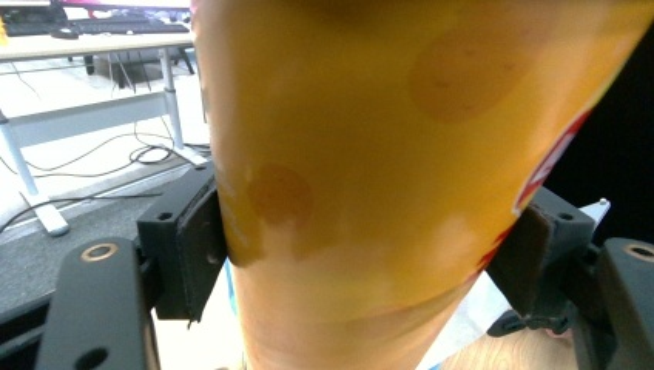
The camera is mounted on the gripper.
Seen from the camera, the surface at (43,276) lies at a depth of 117 centimeters.
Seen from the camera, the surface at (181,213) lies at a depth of 8 centimeters.
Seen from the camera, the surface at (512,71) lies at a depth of 4 centimeters.
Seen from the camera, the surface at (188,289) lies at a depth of 8 centimeters.
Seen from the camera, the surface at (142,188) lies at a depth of 168 centimeters.
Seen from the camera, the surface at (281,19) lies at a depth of 4 centimeters.
